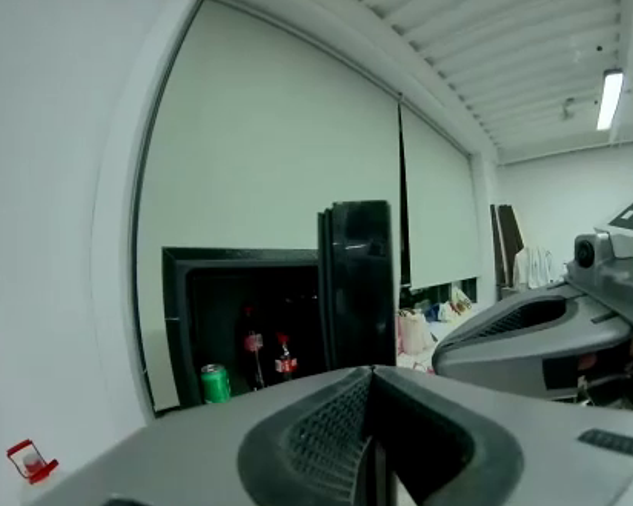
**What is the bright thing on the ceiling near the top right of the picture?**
It is a long ceiling light that is switched on.

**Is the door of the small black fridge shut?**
No, the door is standing open.

**what is distance of the fridge at column 252, row 317 to the camera
Use m. Round it. Just the number.**
0.7

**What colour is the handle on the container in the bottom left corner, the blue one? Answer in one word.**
Red.

**Which is the more faraway one, pixel column 349, row 186 or pixel column 526, row 205?**
pixel column 526, row 205

**Which of the two, pixel column 500, row 276 or pixel column 297, row 189, is further from the camera?**
pixel column 500, row 276

**Range to pixel column 354, row 53? Use m. Round it. Just the number.**
1.4

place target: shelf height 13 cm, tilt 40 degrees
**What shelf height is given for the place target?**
The shelf height given is 13 cm.

